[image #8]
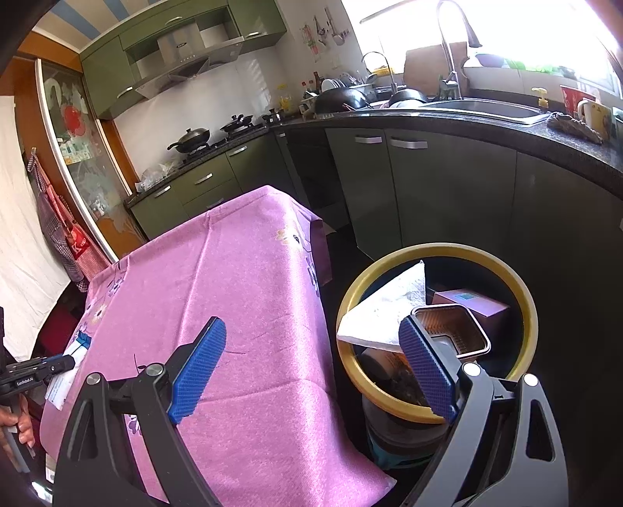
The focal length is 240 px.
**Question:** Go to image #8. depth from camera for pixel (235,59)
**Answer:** 1580 mm.

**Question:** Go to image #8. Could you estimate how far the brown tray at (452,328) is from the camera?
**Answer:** 207 mm.

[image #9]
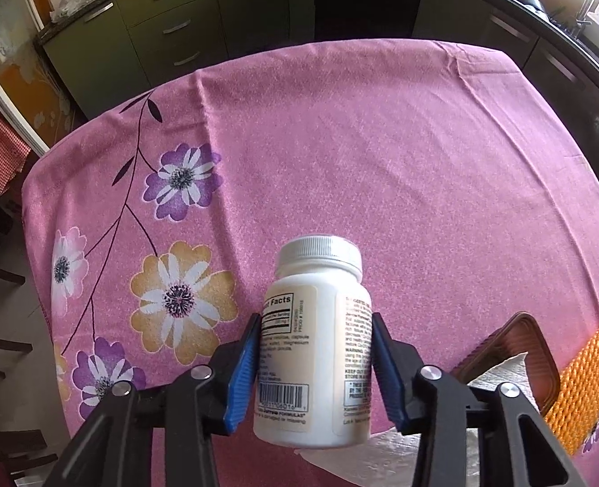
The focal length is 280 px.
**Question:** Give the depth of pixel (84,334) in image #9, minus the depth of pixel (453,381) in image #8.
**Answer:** 77 mm.

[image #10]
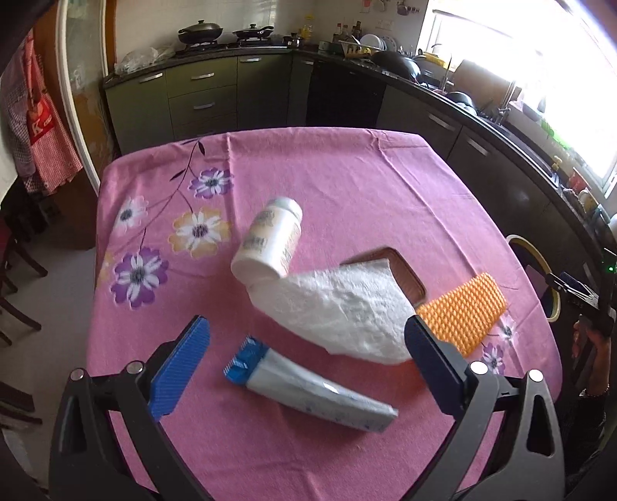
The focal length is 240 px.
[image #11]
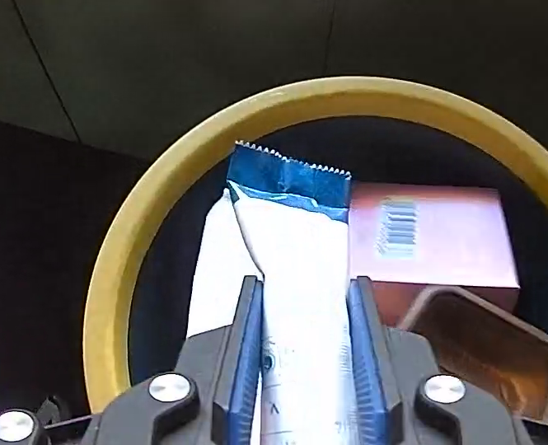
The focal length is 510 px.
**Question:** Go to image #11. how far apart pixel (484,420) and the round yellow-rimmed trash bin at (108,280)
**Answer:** 152 mm.

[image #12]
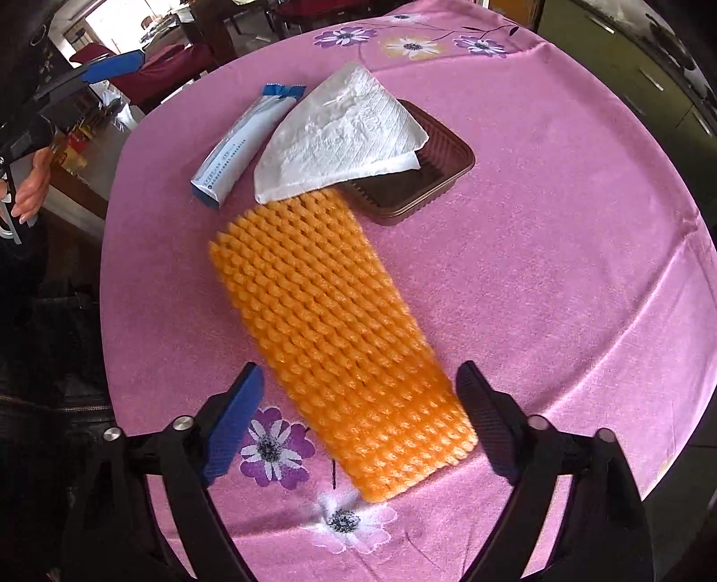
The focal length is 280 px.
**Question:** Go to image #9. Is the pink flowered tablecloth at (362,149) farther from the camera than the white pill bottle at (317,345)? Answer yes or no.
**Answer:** Yes.

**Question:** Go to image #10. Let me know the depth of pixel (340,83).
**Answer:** 1021 mm.

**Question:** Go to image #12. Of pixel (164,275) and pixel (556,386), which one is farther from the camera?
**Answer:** Pixel (164,275).

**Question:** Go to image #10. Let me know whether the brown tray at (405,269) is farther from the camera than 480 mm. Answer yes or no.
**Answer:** No.

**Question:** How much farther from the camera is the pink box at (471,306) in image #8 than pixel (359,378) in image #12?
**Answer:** 102 mm.

